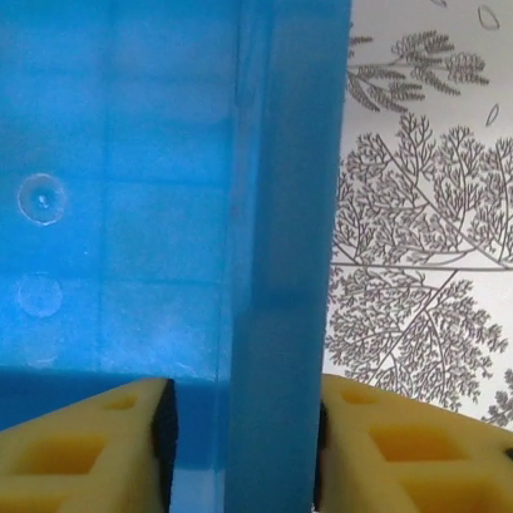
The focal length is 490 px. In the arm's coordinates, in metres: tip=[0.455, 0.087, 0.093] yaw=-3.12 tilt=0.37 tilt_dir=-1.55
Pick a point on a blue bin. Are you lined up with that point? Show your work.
Blue bin: at (85, 102)
Spot straight below the gripper: (239, 398)
Offset right in the image ≈ -0.048 m
Offset up in the image ≈ 0.068 m
Image right, in the arm's axes = (cos(yaw), sin(yaw)) = (cos(-3.12), sin(-3.12)) = (-1.000, -0.022)
Image up, in the arm's axes = (-sin(yaw), cos(yaw)) = (0.022, -1.000)
Move = offset right × image right + offset up × image up = -0.048 × (-1.000, -0.022) + 0.068 × (0.022, -1.000) = (0.049, -0.067) m
New position = tip + move = (0.455, 0.087) + (0.049, -0.067) = (0.504, 0.020) m
Length of the move = √(0.049² + (-0.067)²) = 0.083 m
Lined up (within 0.02 m)? 0.083 ≥ 0.02, so no
